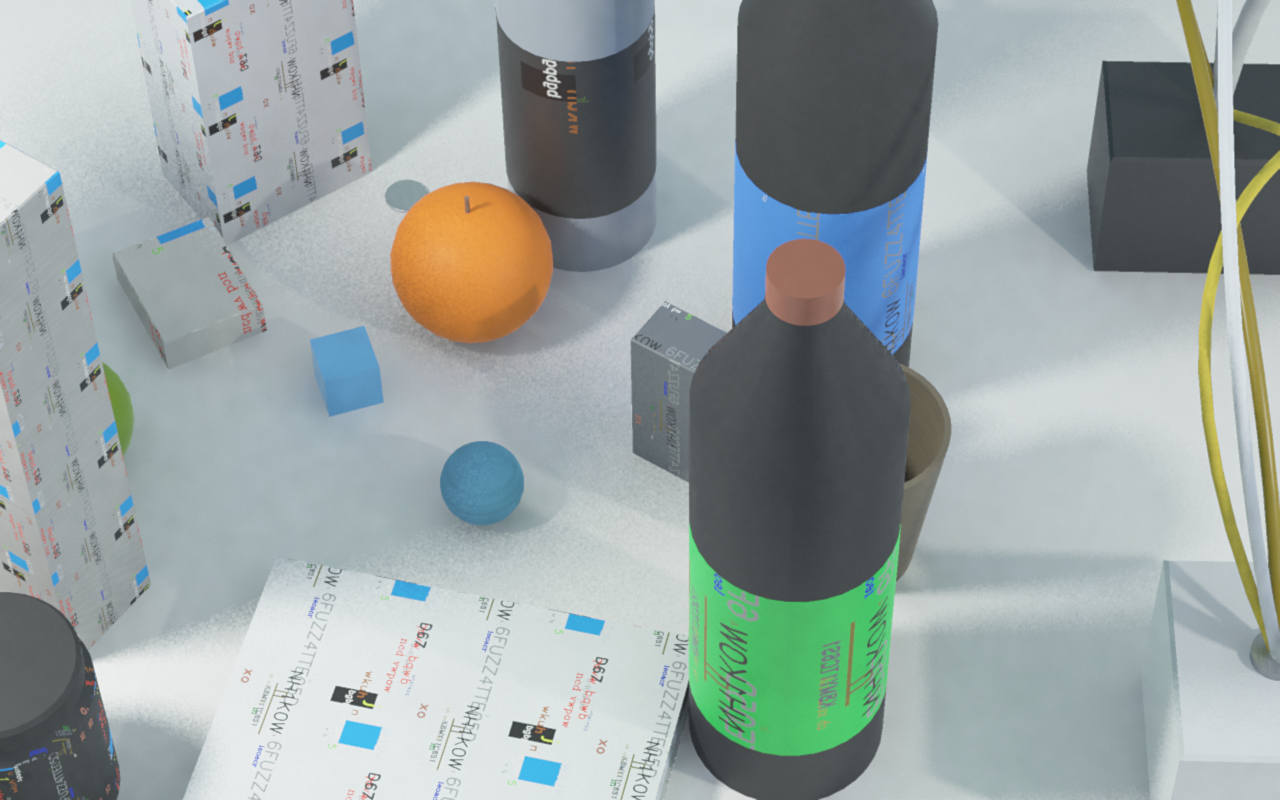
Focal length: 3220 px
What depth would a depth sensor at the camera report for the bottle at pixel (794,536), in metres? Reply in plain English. Depth: 1.27 metres.
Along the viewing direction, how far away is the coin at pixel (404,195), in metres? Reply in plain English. Roughly 1.66 metres.
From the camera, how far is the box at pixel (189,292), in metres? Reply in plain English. I'd say 1.60 metres.
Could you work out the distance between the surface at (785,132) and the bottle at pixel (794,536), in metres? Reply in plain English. 0.22 metres
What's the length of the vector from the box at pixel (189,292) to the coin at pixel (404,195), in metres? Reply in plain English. My estimate is 0.13 metres.
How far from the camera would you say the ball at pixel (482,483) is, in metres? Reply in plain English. Around 1.50 metres.
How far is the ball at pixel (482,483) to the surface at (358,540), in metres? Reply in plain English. approx 0.07 metres
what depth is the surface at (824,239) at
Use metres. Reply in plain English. It's about 1.46 metres away.
